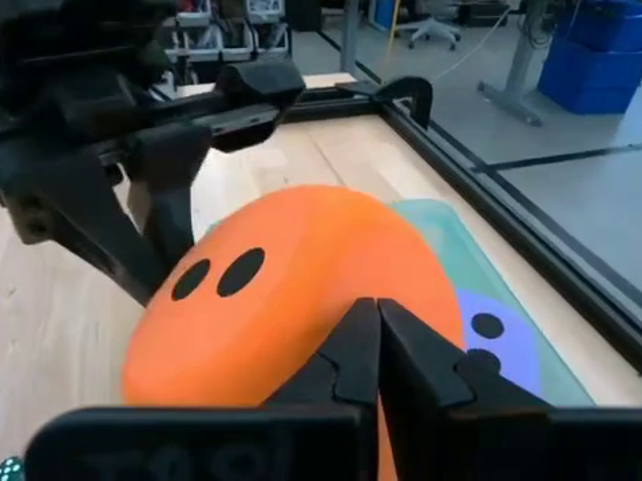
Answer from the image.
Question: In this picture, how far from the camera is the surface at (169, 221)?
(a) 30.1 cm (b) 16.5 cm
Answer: b

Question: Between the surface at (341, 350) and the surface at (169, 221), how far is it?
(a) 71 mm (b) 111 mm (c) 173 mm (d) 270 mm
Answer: b

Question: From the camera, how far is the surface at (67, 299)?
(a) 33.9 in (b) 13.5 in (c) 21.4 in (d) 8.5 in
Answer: b

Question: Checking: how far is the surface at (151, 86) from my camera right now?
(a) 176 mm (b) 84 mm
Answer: a

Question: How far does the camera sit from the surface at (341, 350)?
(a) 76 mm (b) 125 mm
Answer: a

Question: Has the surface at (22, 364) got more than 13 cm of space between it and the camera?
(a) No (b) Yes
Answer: b

